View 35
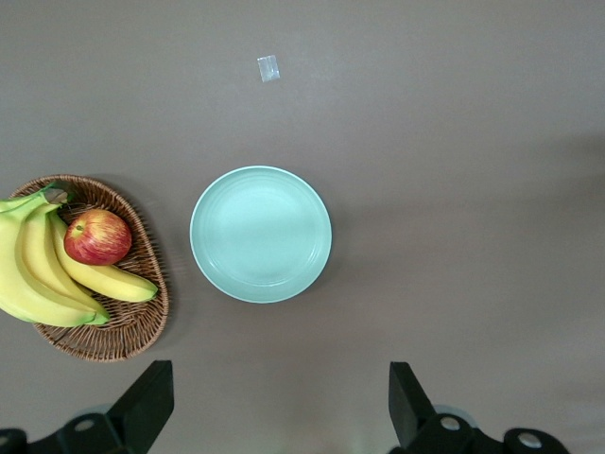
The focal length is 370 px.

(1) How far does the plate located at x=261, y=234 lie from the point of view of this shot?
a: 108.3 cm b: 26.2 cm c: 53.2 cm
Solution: c
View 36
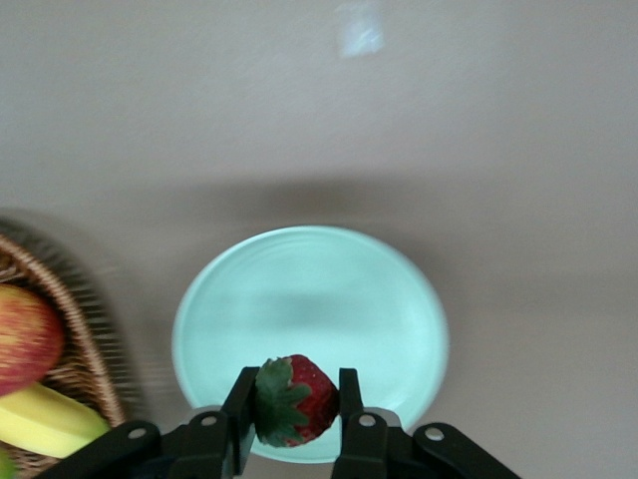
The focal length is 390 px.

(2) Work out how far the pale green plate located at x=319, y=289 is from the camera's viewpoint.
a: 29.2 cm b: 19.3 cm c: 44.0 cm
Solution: a
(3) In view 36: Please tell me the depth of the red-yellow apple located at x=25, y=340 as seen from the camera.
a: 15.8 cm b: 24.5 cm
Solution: b
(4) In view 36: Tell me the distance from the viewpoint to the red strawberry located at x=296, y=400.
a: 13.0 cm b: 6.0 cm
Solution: a
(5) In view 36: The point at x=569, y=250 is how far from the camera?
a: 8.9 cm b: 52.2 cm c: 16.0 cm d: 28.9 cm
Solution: d
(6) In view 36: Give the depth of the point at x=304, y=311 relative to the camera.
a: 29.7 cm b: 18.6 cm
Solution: a
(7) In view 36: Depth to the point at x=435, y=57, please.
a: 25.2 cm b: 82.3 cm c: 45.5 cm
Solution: a
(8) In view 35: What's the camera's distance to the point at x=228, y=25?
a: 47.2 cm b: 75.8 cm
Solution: a
